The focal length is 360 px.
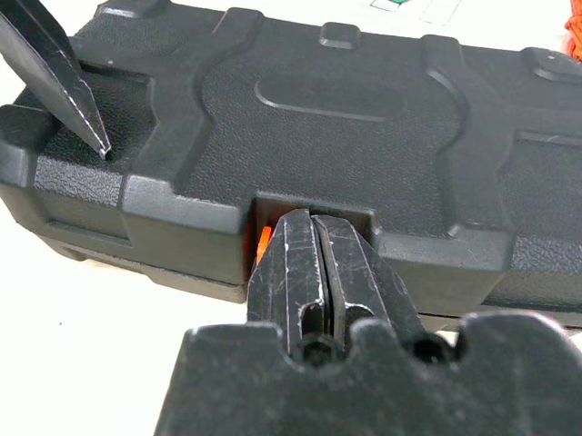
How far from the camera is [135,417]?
12.1 centimetres

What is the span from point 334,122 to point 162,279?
0.091 m

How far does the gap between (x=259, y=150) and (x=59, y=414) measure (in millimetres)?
112

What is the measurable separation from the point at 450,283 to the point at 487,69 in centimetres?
10.6

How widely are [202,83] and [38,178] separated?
0.066 metres

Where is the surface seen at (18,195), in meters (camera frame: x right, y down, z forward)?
(-0.088, -0.007, 0.115)

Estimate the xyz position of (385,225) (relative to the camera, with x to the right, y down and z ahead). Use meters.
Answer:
(0.029, 0.003, 0.108)

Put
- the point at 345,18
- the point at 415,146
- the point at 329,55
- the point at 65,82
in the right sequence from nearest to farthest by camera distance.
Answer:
1. the point at 65,82
2. the point at 415,146
3. the point at 329,55
4. the point at 345,18

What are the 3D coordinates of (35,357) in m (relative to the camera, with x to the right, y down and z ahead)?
(-0.093, 0.052, 0.130)

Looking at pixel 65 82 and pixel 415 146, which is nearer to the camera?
pixel 65 82

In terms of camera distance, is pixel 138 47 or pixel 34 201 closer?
pixel 34 201

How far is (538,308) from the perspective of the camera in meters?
0.126

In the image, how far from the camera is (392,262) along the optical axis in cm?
10.7

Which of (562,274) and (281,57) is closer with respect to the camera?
(562,274)

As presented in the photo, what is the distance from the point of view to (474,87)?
0.490 ft

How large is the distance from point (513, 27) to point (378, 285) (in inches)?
12.00

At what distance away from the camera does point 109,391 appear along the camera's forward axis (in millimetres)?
125

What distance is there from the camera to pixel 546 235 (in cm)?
11.4

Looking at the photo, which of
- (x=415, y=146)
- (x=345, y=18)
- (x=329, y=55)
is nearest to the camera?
(x=415, y=146)

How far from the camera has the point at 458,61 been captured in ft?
0.524

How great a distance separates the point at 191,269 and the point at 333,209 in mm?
57

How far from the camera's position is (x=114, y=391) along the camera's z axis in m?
0.125

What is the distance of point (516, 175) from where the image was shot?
127 millimetres
